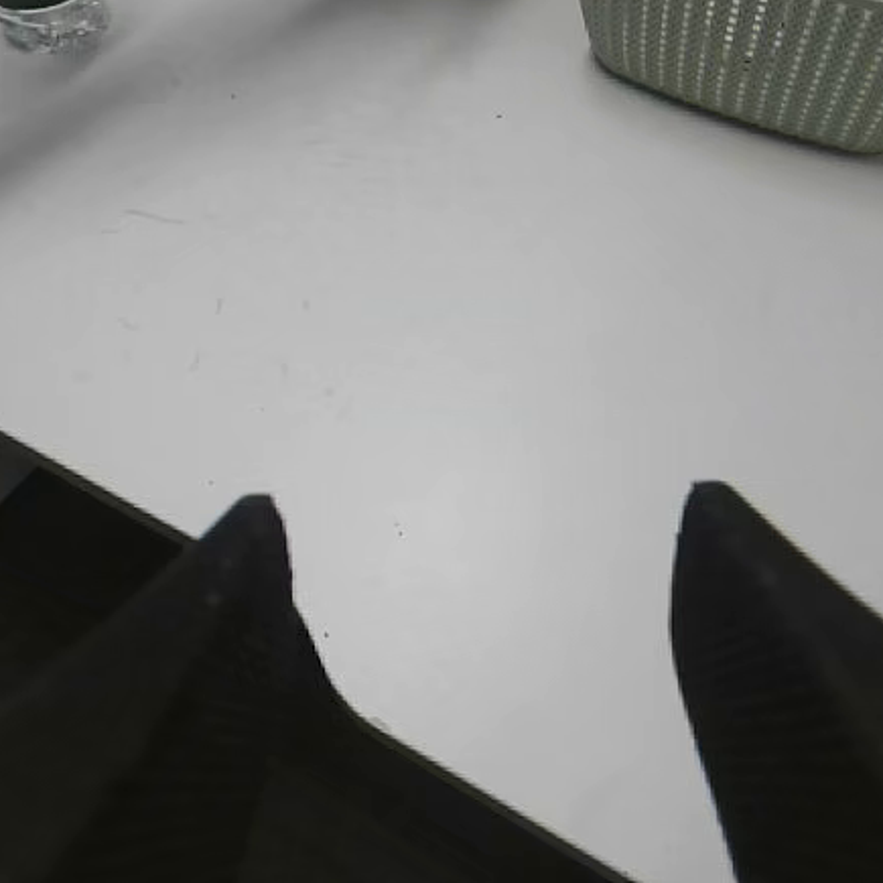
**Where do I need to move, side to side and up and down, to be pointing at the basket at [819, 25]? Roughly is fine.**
6 inches right / 1 inch up

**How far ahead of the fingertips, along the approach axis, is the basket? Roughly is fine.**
Around 14 inches

